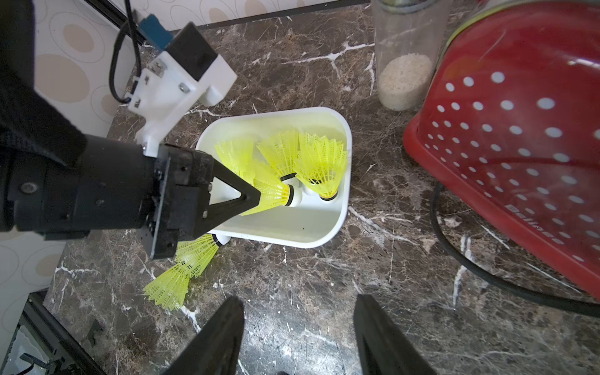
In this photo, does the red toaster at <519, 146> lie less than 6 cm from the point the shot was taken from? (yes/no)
No.
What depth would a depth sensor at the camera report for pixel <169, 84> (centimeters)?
15.2 cm.
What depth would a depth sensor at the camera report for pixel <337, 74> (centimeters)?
34.4 cm.
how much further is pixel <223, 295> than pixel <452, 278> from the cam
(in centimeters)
10.2 cm.
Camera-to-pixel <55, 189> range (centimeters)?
10.9 cm.
